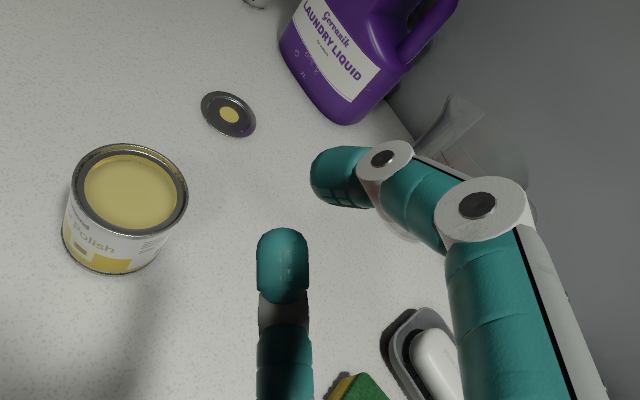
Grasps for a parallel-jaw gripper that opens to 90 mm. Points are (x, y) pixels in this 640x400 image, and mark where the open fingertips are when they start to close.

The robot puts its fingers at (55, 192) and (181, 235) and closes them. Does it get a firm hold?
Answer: Yes

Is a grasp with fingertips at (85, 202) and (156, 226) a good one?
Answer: No

